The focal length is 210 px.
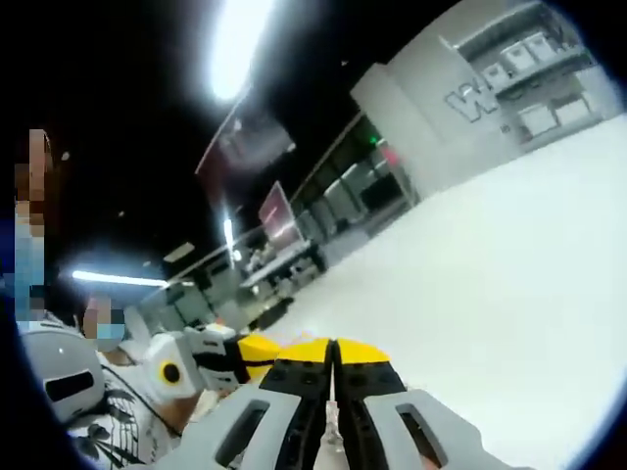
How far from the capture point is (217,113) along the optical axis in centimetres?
205.3

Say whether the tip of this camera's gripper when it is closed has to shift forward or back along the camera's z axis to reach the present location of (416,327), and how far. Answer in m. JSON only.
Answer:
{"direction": "forward", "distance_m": 0.077}

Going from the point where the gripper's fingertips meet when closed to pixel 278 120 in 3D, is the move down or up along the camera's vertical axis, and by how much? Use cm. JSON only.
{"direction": "up", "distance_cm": 47.7}

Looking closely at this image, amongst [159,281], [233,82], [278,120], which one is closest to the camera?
[278,120]

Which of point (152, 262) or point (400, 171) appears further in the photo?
point (152, 262)

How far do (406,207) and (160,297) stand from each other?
5.832 m

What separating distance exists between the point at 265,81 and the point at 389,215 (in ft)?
8.553

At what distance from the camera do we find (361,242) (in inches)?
100.22

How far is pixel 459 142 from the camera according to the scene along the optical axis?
2291mm

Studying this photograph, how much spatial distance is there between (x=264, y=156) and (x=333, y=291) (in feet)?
1.760

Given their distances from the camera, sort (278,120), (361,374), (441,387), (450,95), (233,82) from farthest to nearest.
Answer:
(450,95), (233,82), (278,120), (441,387), (361,374)

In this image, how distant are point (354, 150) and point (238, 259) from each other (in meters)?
3.822

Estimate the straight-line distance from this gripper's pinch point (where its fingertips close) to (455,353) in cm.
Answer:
10.5

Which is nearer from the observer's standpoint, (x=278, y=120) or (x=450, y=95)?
(x=278, y=120)

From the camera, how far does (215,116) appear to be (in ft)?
6.832

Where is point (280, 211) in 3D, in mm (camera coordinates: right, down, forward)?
(-181, -121, 775)

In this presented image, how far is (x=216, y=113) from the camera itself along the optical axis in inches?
80.54

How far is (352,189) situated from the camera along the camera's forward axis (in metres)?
4.461

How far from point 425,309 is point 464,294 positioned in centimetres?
5.3

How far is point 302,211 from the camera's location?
5.669 metres

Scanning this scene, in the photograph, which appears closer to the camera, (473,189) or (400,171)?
(473,189)

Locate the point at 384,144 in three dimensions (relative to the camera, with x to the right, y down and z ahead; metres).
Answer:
(0.937, -1.644, 3.074)

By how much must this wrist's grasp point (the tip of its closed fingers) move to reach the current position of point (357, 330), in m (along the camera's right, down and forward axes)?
(0.031, 0.070, 0.150)

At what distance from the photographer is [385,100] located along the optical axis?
2635 mm

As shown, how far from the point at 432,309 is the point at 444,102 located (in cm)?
334.2

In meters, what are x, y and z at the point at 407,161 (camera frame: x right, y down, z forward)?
(1.243, -1.298, 2.915)

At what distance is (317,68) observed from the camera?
2212 millimetres
